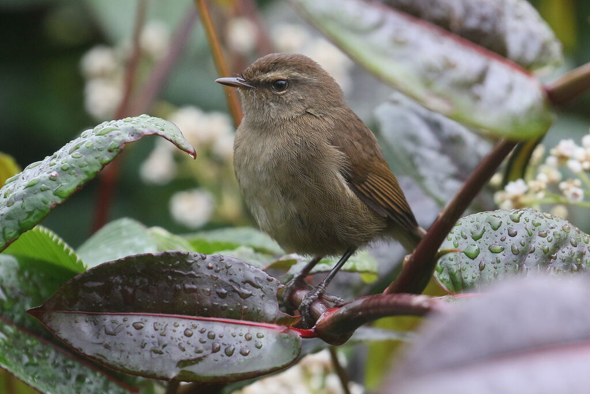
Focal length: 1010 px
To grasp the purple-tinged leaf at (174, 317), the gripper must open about 40 millimeters.
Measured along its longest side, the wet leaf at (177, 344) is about 85 millimeters.
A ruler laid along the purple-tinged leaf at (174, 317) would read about 85 millimeters.
